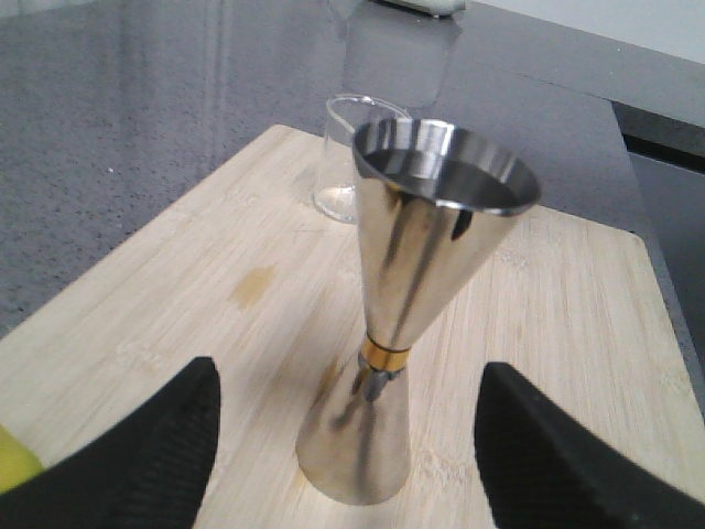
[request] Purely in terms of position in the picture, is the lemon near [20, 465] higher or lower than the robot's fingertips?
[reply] lower
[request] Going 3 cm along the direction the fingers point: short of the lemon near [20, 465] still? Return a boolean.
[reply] false
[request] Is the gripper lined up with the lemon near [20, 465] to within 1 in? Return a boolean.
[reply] false
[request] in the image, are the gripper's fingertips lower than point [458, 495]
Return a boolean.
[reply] false
